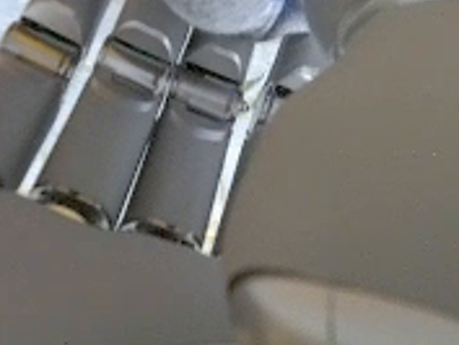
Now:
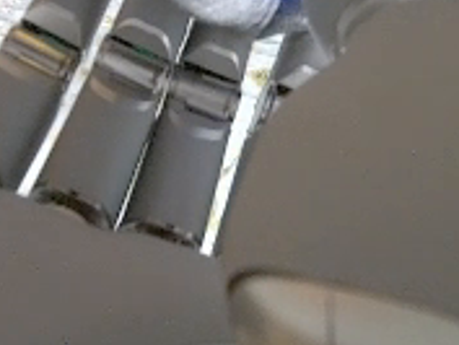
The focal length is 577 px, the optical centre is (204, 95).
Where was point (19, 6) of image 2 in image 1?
out of view
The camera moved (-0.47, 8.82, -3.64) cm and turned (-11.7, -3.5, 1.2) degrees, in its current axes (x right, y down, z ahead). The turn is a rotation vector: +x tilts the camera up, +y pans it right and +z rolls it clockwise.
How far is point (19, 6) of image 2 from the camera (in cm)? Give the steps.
Same point in image 1: out of view, so can't triangulate
Depth ≈ 66.2 cm
